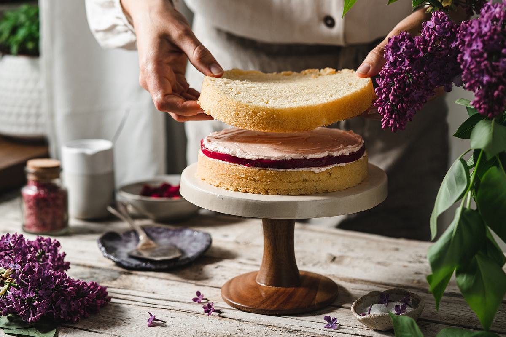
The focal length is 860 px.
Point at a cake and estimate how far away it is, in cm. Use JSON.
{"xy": [286, 98], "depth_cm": 91.3}
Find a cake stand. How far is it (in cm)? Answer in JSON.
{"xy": [280, 239], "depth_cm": 96.5}
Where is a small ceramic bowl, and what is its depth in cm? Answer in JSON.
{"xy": [157, 203], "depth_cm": 119.6}
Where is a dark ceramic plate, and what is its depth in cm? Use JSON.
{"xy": [160, 236], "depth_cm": 114.3}
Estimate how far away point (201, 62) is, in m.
0.96
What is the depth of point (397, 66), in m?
0.82
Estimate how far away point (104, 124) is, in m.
1.52
